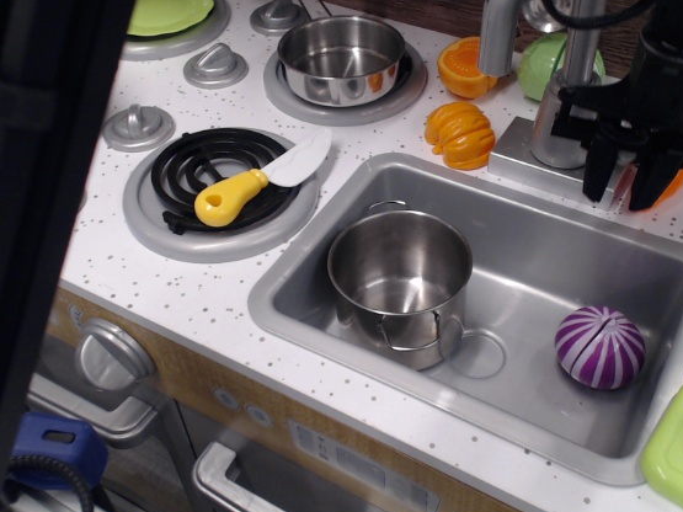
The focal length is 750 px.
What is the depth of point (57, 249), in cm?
16.7
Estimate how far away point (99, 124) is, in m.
0.156
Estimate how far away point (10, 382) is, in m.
0.179
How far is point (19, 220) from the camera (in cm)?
15.6
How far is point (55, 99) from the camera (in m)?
0.146
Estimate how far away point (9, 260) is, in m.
0.160
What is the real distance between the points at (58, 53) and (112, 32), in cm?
1.1
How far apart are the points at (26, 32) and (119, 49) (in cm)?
1.8
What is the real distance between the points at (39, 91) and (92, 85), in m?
0.010
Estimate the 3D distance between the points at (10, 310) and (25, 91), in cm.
5.3
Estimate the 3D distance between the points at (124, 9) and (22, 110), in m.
0.027
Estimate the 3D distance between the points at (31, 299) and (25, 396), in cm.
3.1
